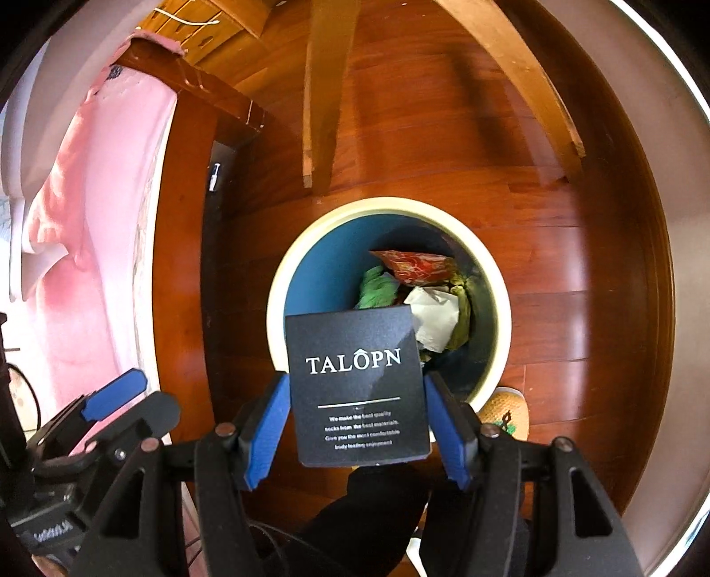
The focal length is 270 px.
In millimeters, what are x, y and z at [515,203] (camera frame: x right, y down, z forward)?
(287, -184, 403)

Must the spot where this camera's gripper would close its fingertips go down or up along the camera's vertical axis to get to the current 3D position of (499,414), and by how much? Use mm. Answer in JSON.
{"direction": "down", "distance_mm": 143}

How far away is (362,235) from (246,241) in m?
0.437

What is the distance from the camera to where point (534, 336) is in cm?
39.9

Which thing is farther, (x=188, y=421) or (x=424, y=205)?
(x=188, y=421)

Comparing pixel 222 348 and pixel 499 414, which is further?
pixel 222 348

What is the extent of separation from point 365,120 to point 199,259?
1.523 ft

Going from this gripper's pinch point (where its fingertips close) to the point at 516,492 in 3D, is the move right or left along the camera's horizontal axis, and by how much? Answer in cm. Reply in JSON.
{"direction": "right", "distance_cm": 3.9}

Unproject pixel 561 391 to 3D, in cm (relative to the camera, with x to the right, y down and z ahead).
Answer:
(37.8, 15.9, 37.6)

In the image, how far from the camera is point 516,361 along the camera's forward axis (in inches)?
16.20

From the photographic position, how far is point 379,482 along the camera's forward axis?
1.300 ft

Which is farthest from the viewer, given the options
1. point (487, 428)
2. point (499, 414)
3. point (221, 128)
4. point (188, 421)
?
point (221, 128)

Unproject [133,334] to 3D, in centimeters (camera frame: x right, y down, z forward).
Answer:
(-35.1, 4.6, 32.0)

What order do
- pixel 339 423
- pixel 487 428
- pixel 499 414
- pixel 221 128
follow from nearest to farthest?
pixel 487 428 < pixel 339 423 < pixel 499 414 < pixel 221 128

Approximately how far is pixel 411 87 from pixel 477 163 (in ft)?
0.829

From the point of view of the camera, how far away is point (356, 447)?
10.5cm

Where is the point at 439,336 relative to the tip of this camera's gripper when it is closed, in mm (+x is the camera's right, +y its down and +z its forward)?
(116, 7, 238)

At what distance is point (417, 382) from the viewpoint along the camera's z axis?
113 millimetres

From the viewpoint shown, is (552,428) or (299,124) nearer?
(552,428)

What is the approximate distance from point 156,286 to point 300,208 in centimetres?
34.2

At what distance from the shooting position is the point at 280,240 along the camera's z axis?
0.585 metres

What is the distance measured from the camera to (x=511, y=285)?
1.358ft

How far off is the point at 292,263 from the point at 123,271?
0.977ft

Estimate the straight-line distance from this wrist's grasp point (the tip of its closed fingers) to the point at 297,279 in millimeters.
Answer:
190

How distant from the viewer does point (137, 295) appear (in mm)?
334

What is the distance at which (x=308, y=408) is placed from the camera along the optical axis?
11.1 cm

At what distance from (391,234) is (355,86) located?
50.3cm
